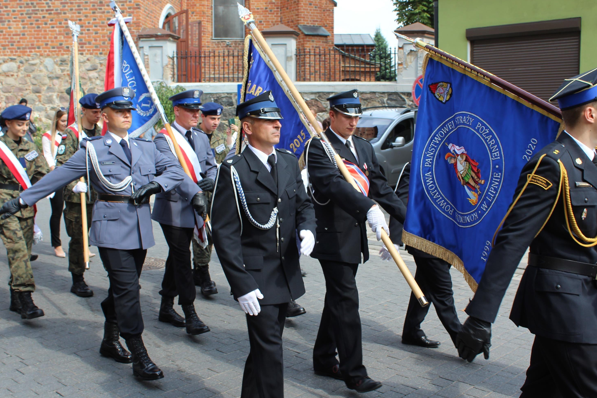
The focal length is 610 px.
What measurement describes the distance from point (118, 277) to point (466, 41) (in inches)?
468

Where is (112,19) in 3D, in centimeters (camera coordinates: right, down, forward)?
(-194, -187, 638)

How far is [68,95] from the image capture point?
1621cm

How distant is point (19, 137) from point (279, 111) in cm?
407

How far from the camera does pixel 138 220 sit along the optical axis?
480 cm

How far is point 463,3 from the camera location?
1419 cm

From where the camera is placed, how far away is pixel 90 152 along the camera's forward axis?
4780mm

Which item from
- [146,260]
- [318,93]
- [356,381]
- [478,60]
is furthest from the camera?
[318,93]

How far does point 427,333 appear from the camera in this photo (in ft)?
18.0

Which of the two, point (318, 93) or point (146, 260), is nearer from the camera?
point (146, 260)

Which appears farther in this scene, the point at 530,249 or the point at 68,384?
the point at 68,384

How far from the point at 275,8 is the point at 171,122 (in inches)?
293

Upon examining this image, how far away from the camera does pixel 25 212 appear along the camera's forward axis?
21.3 feet

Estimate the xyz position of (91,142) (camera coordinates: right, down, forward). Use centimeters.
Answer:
(-163, -44, 483)

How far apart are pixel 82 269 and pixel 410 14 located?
2944 centimetres

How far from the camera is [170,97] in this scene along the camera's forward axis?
6122 millimetres

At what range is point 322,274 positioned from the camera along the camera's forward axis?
780 cm

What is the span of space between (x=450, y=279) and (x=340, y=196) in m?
1.51

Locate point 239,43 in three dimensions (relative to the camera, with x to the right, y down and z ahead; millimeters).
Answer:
(-2324, -6131, 24139)

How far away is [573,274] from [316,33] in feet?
65.2

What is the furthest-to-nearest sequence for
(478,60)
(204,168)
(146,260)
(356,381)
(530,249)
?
(478,60) > (146,260) > (204,168) > (356,381) > (530,249)

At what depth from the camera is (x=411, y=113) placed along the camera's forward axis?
1462 cm

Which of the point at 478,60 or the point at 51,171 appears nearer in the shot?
the point at 51,171
